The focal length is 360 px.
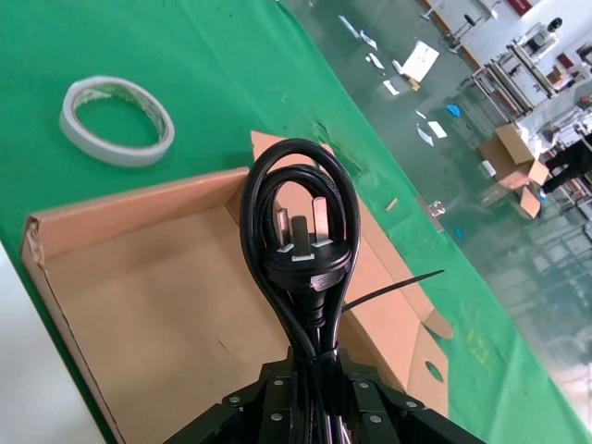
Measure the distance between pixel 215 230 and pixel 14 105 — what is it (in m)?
0.182

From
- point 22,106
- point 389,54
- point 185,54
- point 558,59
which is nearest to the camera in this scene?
point 22,106

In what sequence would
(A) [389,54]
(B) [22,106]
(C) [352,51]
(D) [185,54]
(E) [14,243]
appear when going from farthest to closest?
(A) [389,54] → (C) [352,51] → (D) [185,54] → (B) [22,106] → (E) [14,243]

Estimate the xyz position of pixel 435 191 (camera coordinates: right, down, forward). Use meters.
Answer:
(1.128, -0.266, 2.977)

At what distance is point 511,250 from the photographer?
137.47 inches

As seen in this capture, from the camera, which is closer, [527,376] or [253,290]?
[253,290]

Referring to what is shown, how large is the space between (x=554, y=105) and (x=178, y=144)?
586.9 centimetres

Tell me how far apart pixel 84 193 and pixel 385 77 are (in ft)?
12.492

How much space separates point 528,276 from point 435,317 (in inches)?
142.18

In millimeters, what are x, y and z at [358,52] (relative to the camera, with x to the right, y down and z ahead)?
(589, -1679, 3519)

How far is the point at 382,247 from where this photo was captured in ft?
1.602

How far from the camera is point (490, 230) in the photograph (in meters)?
3.391

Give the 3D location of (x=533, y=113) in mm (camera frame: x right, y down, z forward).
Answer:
(3239, -1529, 4939)

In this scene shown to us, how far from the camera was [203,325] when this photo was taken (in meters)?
0.279

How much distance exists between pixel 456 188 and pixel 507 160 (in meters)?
0.847

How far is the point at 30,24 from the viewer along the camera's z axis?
32.5 centimetres

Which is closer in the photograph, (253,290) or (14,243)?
(14,243)

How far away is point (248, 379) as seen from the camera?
27.8 cm

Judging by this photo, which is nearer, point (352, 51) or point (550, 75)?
point (352, 51)

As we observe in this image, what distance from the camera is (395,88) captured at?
3.643 metres

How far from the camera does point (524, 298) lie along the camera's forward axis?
312.1cm

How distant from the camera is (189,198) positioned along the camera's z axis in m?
0.294

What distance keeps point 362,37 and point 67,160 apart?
411.3 centimetres
